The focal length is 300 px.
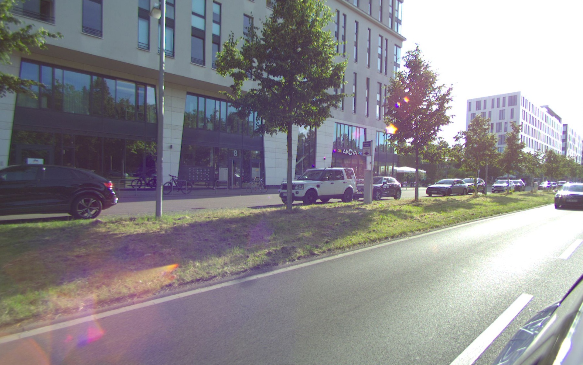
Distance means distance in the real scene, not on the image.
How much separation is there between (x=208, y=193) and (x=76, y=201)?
34.6ft

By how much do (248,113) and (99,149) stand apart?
1266cm

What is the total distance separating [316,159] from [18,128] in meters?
22.7

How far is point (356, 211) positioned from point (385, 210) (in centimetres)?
133

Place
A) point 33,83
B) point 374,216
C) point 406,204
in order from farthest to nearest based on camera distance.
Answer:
point 406,204, point 374,216, point 33,83

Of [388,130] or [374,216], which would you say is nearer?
[374,216]

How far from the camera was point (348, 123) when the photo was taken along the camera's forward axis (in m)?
33.9

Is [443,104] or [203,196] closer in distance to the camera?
[443,104]

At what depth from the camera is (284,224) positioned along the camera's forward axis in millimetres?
8619

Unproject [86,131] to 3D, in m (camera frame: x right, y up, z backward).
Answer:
(-12.01, 2.75, -18.03)

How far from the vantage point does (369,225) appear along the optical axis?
8.68 metres

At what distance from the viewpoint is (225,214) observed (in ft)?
31.7

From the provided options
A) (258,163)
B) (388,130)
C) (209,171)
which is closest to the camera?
(388,130)

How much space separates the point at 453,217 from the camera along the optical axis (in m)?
10.9

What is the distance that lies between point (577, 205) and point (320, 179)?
1728cm

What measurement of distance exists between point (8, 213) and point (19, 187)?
0.66 metres

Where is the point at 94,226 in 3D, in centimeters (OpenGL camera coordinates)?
(-465, -110, -726)

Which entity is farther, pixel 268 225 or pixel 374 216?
pixel 374 216

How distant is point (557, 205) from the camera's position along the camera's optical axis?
1900cm

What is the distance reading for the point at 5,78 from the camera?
658 cm

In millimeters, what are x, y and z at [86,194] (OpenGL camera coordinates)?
(-6004, -445, -8974)

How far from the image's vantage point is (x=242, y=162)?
25.0 metres

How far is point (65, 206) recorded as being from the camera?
838 centimetres
